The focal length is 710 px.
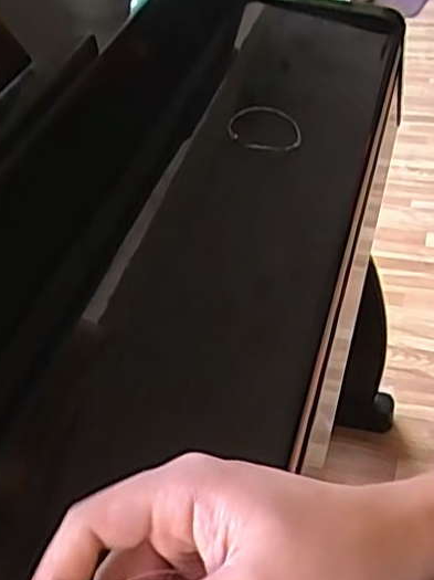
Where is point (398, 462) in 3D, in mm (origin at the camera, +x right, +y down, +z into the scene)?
(301, 285, 1201)

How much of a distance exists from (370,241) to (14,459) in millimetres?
830

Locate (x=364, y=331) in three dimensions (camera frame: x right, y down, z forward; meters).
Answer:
(0.261, 0.074, 1.260)

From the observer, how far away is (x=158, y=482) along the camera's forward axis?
253mm

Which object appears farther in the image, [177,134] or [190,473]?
[177,134]

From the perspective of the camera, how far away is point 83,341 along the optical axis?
51.06 inches

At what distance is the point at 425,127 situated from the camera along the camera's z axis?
5.677 feet

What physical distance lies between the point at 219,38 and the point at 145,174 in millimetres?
313

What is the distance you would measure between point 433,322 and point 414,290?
8.5 cm

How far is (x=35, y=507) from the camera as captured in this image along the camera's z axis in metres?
1.35

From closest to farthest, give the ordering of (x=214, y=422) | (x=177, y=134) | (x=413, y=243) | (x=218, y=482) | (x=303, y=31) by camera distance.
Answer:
(x=218, y=482) < (x=303, y=31) < (x=177, y=134) < (x=214, y=422) < (x=413, y=243)

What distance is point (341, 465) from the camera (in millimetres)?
1226

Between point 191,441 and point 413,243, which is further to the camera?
point 413,243

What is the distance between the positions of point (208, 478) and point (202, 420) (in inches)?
42.90

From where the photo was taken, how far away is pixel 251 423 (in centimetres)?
134.8

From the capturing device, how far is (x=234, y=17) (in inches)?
31.08

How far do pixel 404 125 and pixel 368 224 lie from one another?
33.0cm

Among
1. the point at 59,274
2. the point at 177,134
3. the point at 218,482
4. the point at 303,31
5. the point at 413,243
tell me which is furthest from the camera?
the point at 413,243

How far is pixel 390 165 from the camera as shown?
5.503 feet

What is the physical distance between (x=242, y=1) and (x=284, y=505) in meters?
0.65

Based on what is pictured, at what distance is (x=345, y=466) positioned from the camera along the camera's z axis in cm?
122.0

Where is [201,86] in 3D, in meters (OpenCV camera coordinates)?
(-0.020, -0.262, 0.904)

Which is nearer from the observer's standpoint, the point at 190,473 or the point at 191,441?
the point at 190,473
